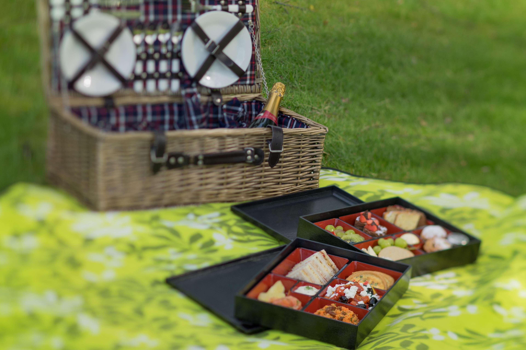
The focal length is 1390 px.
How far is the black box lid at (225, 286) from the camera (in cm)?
366.6
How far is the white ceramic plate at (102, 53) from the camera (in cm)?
350.5
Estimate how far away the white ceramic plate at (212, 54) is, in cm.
384.5
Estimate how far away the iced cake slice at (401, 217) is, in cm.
435.2
